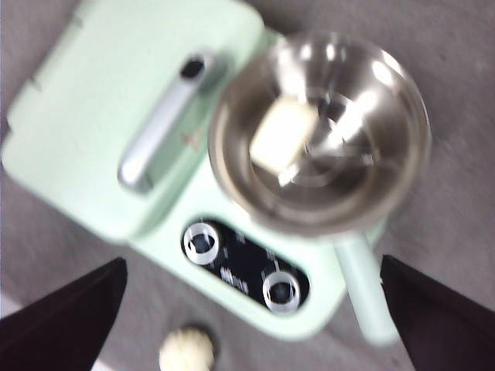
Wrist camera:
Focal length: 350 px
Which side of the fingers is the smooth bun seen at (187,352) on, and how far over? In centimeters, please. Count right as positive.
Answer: -6.7
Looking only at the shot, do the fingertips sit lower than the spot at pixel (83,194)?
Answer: yes
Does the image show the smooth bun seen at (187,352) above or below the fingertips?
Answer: below
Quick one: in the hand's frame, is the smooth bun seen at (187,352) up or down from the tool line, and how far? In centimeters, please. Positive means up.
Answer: -21.5
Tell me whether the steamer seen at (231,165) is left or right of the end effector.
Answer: left
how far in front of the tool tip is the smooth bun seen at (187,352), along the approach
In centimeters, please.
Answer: 16.4
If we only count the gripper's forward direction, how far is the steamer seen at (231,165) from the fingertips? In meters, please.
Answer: 0.142
